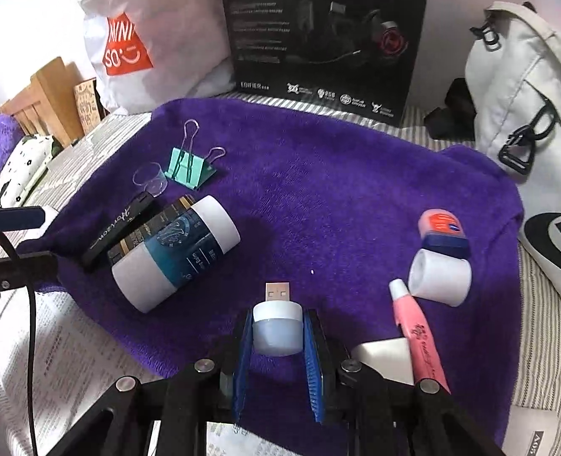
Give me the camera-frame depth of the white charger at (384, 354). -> Estimated at 9.8 cm.
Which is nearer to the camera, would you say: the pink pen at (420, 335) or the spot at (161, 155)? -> The pink pen at (420, 335), I think.
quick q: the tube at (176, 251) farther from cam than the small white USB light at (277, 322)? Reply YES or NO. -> YES
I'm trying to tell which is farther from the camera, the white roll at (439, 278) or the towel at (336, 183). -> The towel is the more distant one.
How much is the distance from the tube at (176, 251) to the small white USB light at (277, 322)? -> 6.7 cm or so.
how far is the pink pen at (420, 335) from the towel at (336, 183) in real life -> Around 12.3 cm, point to point.
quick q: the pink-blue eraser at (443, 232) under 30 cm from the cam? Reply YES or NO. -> YES
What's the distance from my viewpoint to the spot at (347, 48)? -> It's roughly 20.5 cm from the lens.
